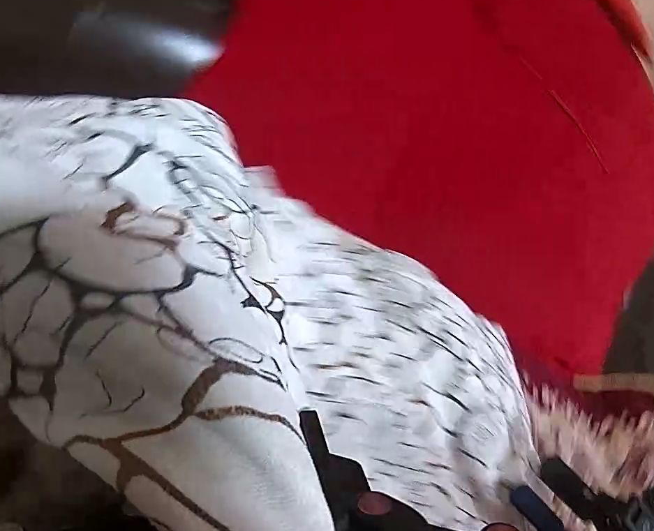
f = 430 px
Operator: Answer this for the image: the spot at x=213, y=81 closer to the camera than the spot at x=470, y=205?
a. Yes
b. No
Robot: a
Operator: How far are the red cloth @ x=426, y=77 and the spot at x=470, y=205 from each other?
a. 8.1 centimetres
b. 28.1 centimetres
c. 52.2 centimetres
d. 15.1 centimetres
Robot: d
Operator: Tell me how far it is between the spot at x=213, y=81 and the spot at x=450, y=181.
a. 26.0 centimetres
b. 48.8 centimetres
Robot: a
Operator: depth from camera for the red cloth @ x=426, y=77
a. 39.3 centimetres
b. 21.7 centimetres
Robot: a
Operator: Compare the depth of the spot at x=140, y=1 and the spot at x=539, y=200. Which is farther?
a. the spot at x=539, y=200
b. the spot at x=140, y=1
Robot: a
